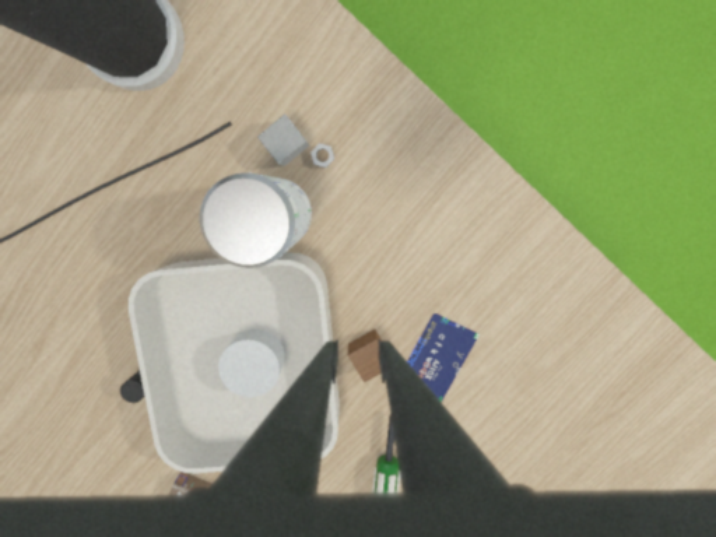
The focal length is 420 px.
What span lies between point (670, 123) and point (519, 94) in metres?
0.464

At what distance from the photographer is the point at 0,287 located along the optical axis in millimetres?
415

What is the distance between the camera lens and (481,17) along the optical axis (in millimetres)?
1183

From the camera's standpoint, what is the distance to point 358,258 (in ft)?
1.355

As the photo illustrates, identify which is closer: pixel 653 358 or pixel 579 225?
pixel 653 358

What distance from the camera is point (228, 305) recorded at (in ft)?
1.370

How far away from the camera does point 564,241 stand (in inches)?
16.21

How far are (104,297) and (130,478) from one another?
20.5 centimetres

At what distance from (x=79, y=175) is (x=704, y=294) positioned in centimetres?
167.4

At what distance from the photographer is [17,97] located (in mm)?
383

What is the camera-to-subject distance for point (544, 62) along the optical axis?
1.206 m

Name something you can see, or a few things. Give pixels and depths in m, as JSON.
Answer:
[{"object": "cube", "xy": [365, 355], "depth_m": 0.398}, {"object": "screwdriver", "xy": [386, 467], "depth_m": 0.428}, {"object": "tray", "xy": [196, 339], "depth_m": 0.424}, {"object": "cap", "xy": [252, 362], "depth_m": 0.395}, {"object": "can", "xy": [253, 218], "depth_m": 0.284}, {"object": "block", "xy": [283, 140], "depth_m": 0.360}]

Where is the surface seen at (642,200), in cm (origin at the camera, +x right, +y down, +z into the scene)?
(87.4, -20.8, 128.0)

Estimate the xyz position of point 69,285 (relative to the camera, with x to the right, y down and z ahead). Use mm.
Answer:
(-288, 17, 416)

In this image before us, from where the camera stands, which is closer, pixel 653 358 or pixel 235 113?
pixel 235 113

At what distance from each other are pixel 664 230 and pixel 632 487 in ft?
3.671

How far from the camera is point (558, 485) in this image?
46.1cm

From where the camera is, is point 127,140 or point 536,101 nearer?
point 127,140
